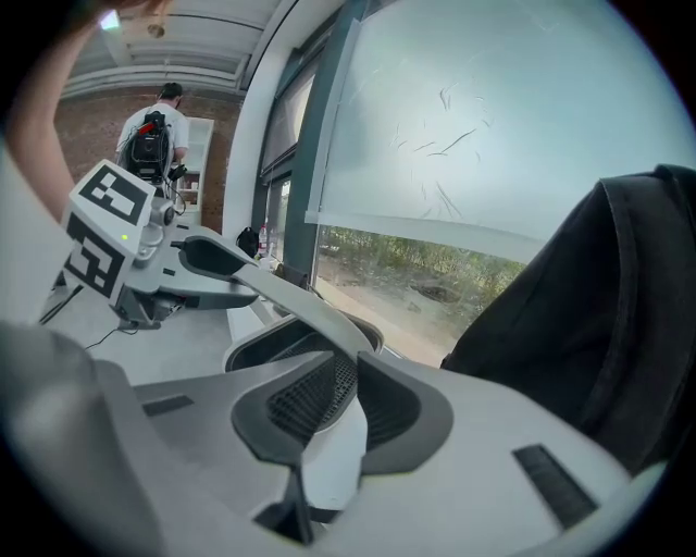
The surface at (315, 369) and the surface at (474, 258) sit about 13.7 inches from each other.
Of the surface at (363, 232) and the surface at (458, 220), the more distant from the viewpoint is the surface at (363, 232).
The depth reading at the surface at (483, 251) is 10.2 inches.
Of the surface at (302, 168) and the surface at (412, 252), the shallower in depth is the surface at (412, 252).
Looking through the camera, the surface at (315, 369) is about 3.2 inches away.
